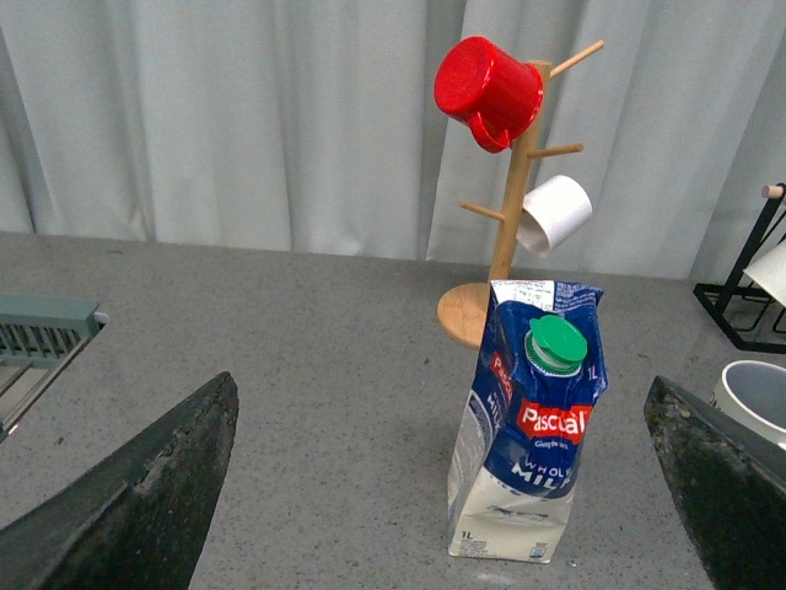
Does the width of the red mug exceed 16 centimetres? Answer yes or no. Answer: No
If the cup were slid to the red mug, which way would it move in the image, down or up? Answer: Up
